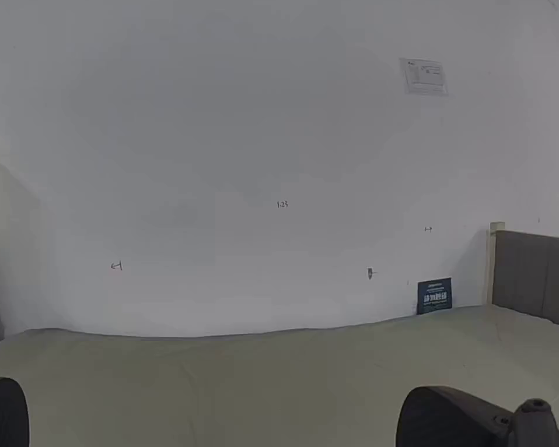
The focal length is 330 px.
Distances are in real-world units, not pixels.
The segment joining point <202, 53> and point <422, 219> has a length of 1078 millimeters.
Weighing point <60, 392> against point <202, 53> for camera distance, the nearer is point <60, 392>.
The depth at point <118, 398> is 665 millimeters.
The distance between the lens and point <422, 219> is 1289 millimeters.
Point <285, 284> appears at a camera distance of 1220 millimeters.
The straight-line distance between point <142, 271> and point <60, 392> is 569 millimeters.
Looking through the camera, point <462, 252> is about 1322 millimeters away.
